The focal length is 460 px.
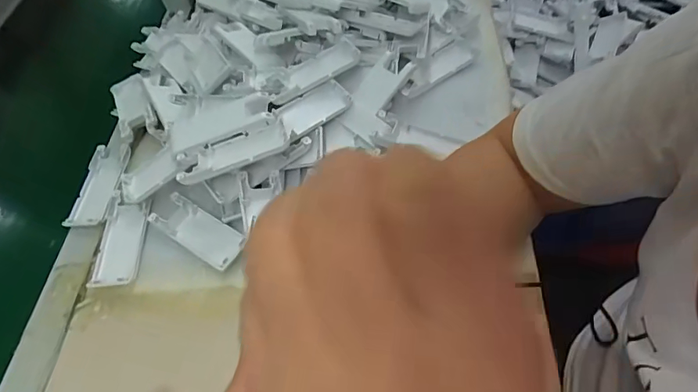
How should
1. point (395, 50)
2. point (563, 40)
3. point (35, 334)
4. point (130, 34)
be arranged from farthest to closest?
point (130, 34) > point (563, 40) > point (395, 50) > point (35, 334)

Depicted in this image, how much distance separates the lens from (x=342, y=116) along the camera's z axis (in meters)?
0.47

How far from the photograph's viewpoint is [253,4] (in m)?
0.57

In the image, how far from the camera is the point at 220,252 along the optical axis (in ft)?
1.38

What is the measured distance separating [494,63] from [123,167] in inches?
16.60

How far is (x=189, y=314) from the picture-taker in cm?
39.6

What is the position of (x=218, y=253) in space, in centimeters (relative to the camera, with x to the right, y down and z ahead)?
(-12.0, 5.2, 42.1)

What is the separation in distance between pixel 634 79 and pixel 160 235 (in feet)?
1.31

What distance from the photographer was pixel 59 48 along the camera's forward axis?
1.31 meters

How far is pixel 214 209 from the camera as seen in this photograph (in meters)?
0.44

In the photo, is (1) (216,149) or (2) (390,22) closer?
(1) (216,149)

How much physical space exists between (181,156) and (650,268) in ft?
1.24

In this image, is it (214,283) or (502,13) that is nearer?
(214,283)

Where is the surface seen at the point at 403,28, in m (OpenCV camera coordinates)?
(0.061, -0.187, 0.511)

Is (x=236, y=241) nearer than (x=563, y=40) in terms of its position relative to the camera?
Yes

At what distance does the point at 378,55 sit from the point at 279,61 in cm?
11.0

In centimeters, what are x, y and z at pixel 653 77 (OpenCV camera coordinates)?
(17.0, -6.6, 25.6)

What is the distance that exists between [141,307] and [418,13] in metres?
0.42

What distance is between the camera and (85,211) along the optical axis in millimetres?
461

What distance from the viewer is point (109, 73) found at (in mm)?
1432

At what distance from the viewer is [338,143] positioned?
17.87 inches

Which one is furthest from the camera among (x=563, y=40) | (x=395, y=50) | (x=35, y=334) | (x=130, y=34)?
(x=130, y=34)

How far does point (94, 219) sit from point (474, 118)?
0.40m
